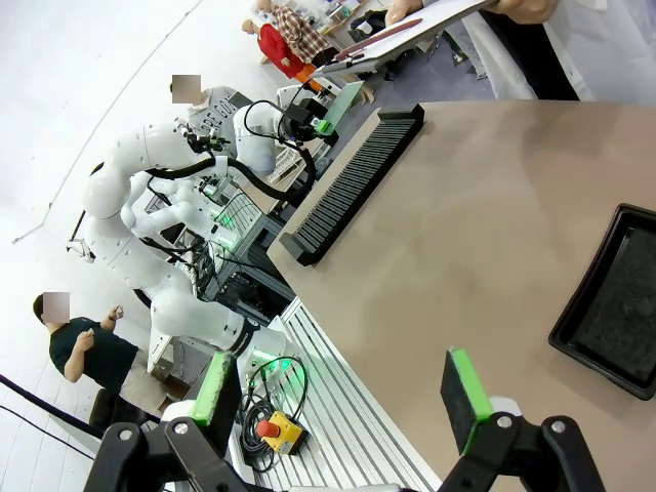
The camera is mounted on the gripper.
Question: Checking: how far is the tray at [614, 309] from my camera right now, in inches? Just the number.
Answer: 11.9

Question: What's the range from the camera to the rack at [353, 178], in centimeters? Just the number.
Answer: 92.1

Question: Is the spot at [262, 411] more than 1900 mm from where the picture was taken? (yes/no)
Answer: No.

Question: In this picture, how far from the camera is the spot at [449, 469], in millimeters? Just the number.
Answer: 353

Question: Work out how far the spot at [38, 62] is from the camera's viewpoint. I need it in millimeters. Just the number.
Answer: 3320

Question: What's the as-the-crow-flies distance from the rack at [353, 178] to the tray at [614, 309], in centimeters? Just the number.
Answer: 70.8

